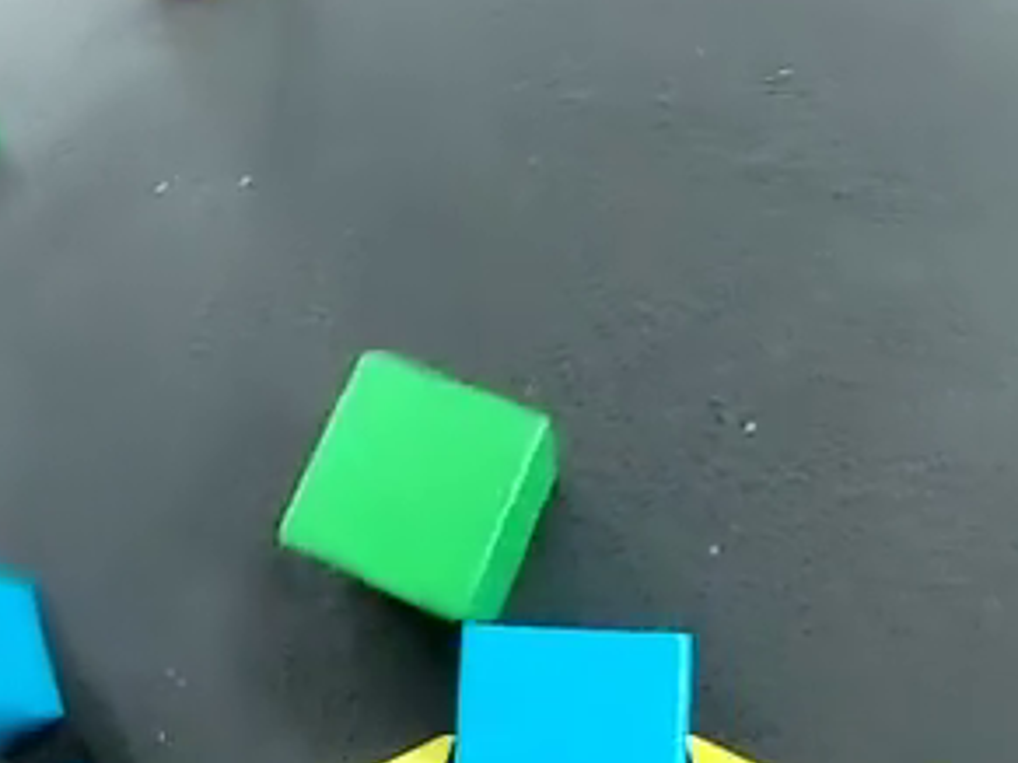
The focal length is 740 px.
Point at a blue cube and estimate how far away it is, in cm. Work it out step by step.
Position in the image: (568, 740)
Opposite edges: (457, 738), (688, 748)
Size in pixels = √((688 − 457)² + (748 − 738)²) = 231 px
Real size ≈ 3.0 cm
Depth = focal length × real size / size in pixels = 740 × 3.0 / 231 = 9.6 cm
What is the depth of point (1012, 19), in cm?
16.5
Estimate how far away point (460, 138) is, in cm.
15.2
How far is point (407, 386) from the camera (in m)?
0.10
